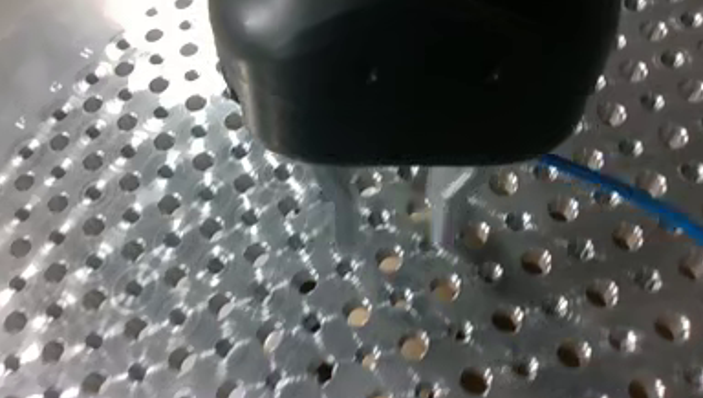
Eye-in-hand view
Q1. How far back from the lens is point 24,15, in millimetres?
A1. 263

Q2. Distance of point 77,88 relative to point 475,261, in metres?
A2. 0.178

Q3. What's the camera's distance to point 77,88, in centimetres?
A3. 23.5

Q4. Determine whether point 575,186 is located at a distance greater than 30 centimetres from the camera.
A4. no

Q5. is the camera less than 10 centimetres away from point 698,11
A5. no

